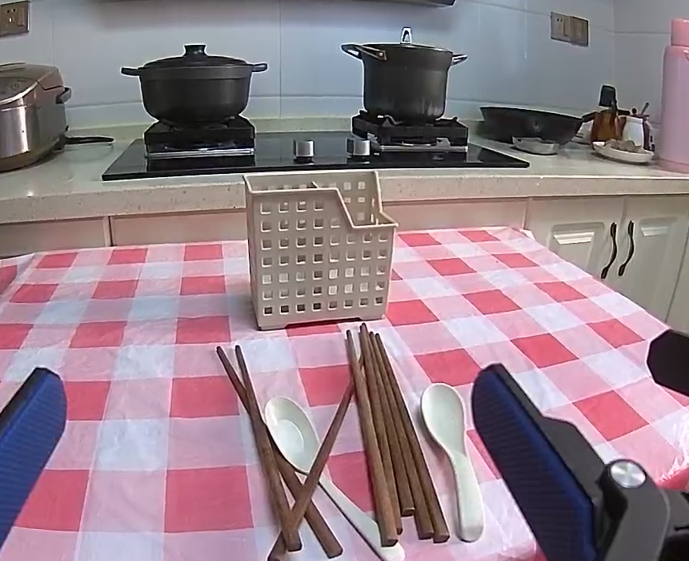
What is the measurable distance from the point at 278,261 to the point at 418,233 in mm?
394

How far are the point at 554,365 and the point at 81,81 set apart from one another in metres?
1.221

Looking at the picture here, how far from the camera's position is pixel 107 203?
0.660 meters

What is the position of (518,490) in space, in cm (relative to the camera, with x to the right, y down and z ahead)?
(3.9, 4.6, 9.7)

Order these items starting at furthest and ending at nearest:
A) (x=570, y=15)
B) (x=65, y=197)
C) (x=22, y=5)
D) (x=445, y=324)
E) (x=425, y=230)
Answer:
(x=570, y=15)
(x=22, y=5)
(x=425, y=230)
(x=65, y=197)
(x=445, y=324)

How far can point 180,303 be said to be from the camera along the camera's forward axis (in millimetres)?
548

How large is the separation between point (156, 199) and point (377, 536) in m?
0.571

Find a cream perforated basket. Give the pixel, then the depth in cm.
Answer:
(316, 252), 48.3 cm

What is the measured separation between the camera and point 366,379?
42.7cm

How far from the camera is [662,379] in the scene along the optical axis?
14.0 centimetres

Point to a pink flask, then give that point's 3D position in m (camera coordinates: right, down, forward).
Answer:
(682,100), at (0.877, -0.413, 0.972)

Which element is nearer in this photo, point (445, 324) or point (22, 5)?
point (445, 324)

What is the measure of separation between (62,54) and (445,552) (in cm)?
131.3

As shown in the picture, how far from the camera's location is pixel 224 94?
34.35 inches

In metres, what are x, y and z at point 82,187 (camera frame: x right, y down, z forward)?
(-0.401, -0.138, 0.673)

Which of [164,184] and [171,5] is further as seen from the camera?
[171,5]

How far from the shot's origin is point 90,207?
65.4 centimetres

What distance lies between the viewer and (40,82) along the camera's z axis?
78.9 centimetres

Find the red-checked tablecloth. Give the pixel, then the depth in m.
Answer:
(128, 428), 0.346 m

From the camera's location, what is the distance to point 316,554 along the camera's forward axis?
0.263 metres
